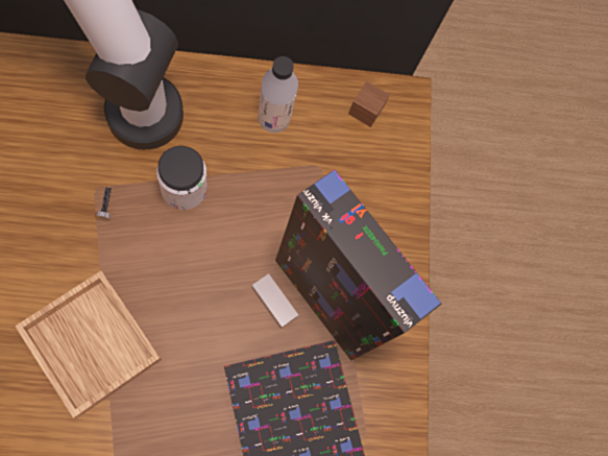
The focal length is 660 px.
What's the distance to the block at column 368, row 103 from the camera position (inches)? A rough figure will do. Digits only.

43

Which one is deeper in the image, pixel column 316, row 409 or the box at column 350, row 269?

pixel column 316, row 409

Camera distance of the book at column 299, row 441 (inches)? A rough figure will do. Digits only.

37

